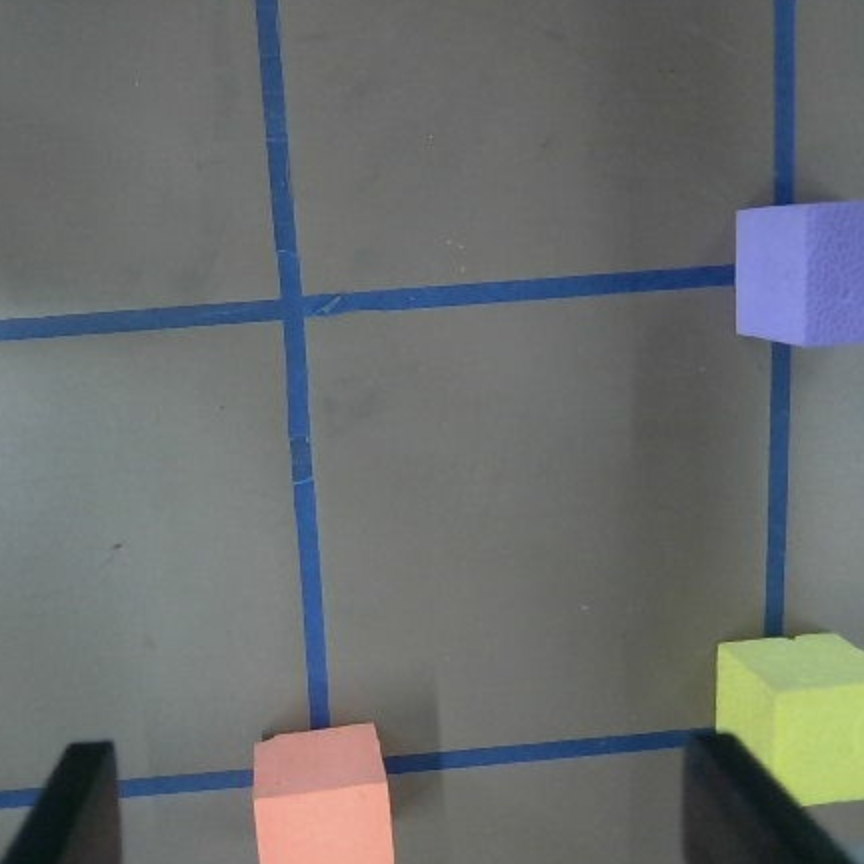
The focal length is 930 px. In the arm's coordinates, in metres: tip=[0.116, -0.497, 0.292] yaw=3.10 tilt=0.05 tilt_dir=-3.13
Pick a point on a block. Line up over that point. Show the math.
Block: at (325, 821)
Going straight down, the gripper lands at: (324, 475)
Gap right in the image ~ -0.006 m
Gap up in the image ~ -0.149 m
Image right, in the arm's axes = (cos(yaw), sin(yaw)) = (cos(3.10), sin(3.10)) = (-0.999, 0.042)
Image up, in the arm's axes = (-sin(yaw), cos(yaw)) = (-0.042, -0.999)
Move = gap right * image right + gap up * image up = -0.006 * (-0.999, 0.042) + (-0.149) * (-0.042, -0.999) = (0.012, 0.149) m
Goal = tip + move = (0.116, -0.497) + (0.012, 0.149) = (0.128, -0.348) m
Distance to move = sqrt(0.012**2 + 0.149**2) = 0.149 m
Lined up before the move (within 0.02 m)? 0.149 >= 0.02, so no
